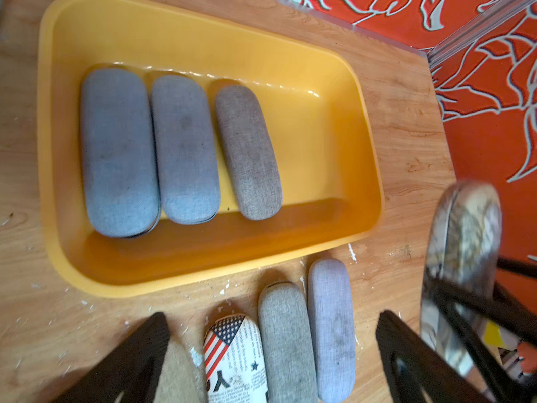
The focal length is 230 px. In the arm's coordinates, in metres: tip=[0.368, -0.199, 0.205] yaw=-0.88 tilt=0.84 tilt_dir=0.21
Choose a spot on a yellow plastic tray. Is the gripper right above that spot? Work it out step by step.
Yellow plastic tray: at (151, 38)
Going straight down, the gripper lands at: (194, 282)
Gap right in the image ≈ -0.070 m
Gap up in the image ≈ 0.237 m
Image right, in the arm's axes = (cos(yaw), sin(yaw)) = (cos(-0.88), sin(-0.88)) = (0.637, -0.771)
Image up, in the arm's axes = (-sin(yaw), cos(yaw)) = (0.771, 0.637)
Move = gap right × image right + gap up × image up = -0.070 × (0.637, -0.771) + 0.237 × (0.771, 0.637) = (0.138, 0.205) m
Goal = tip + move = (0.368, -0.199) + (0.138, 0.205) = (0.506, 0.006) m
Length of the move = √(0.138² + 0.205²) = 0.247 m
Lined up (within 0.02 m)? 0.247 ≥ 0.02, so no
